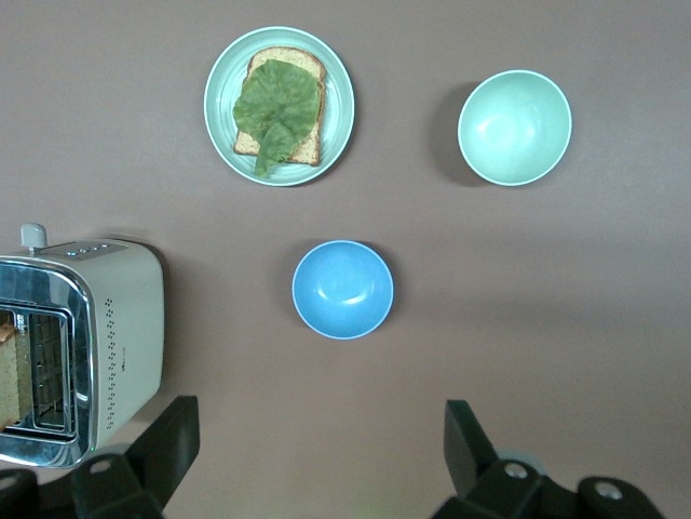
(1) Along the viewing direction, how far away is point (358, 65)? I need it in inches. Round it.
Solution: 22 inches
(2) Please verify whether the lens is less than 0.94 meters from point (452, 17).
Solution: Yes
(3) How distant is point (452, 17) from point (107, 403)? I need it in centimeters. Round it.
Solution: 64 centimeters
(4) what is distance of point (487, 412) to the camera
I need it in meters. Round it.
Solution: 0.63 meters
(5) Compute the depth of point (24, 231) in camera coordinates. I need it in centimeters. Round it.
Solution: 47 centimeters
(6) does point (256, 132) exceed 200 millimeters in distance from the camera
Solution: Yes
